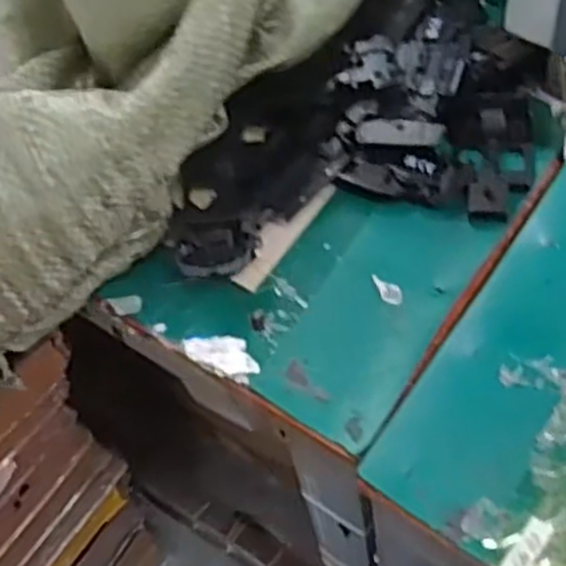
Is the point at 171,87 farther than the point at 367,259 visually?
No

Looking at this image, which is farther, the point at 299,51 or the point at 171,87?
the point at 299,51

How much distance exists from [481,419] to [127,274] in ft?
0.623

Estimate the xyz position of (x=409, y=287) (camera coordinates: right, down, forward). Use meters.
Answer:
(0.064, 0.002, 0.392)

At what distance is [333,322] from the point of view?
391mm

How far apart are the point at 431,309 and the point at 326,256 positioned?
0.209 feet

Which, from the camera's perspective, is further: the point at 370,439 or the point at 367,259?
the point at 367,259

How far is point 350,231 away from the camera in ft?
1.370

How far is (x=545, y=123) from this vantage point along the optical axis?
425 mm

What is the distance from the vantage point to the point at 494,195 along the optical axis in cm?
40.2

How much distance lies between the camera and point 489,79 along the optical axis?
1.405ft

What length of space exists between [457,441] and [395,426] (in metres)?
0.028

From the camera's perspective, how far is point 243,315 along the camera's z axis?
1.306 feet

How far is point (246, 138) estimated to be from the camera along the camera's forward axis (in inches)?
17.40

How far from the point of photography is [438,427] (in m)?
0.355

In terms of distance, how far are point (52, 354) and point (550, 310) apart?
0.424 meters

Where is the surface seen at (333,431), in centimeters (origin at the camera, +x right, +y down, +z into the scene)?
(2.3, 6.6, 35.7)

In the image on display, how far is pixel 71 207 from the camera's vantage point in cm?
35.8

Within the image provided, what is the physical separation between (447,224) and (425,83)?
3.26 inches

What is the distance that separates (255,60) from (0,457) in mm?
430

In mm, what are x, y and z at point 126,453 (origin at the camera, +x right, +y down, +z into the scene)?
(-177, 196, 959)
